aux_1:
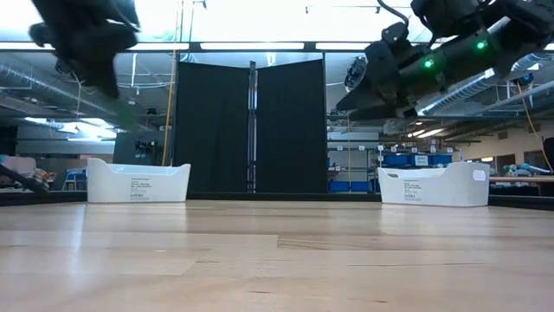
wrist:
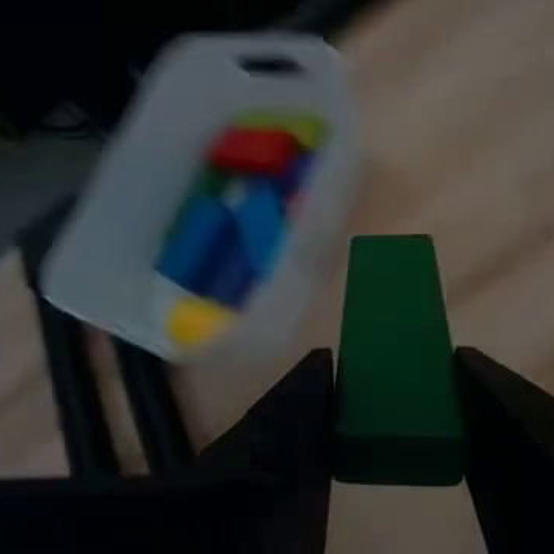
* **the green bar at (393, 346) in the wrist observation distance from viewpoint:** 0.10 m
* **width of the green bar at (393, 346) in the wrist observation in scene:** 0.02 m
